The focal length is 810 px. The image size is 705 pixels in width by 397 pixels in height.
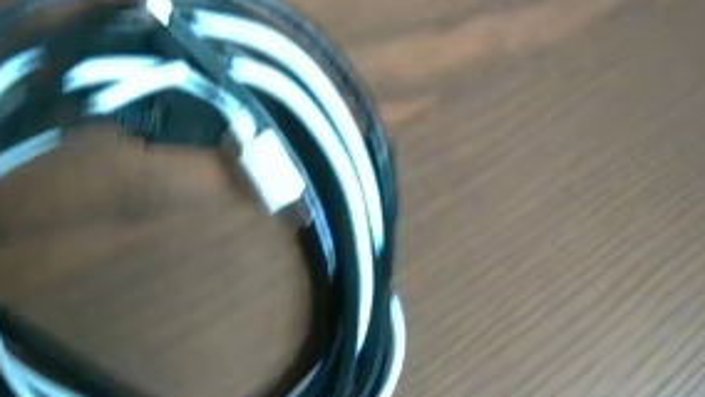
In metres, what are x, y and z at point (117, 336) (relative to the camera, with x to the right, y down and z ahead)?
(-0.055, 0.032, 0.182)

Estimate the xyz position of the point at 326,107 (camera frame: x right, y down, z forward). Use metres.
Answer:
(-0.007, -0.023, 0.210)

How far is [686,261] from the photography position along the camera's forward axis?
314mm

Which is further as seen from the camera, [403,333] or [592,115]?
[592,115]

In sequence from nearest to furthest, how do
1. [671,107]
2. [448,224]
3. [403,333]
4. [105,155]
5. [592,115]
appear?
[105,155], [403,333], [448,224], [592,115], [671,107]

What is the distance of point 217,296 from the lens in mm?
201

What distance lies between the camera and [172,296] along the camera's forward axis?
0.193m

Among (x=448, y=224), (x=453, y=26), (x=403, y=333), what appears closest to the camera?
(x=403, y=333)

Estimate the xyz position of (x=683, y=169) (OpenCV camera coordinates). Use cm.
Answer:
(12.5, -1.0, 33.1)

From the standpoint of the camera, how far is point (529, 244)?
0.886 ft

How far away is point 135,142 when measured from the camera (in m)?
0.200

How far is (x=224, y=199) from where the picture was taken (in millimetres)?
210

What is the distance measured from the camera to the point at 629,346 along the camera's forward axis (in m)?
0.283

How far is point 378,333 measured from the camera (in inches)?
8.15

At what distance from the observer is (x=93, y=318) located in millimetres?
180

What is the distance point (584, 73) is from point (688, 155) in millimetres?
58

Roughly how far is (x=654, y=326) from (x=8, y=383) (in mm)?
224

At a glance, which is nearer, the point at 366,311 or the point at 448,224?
the point at 366,311

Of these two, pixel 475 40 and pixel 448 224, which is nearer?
pixel 448 224

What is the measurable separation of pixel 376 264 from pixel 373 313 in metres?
0.013

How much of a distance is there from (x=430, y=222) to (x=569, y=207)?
0.204 ft

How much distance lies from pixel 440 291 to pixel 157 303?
0.089 meters

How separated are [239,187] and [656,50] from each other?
0.205 m
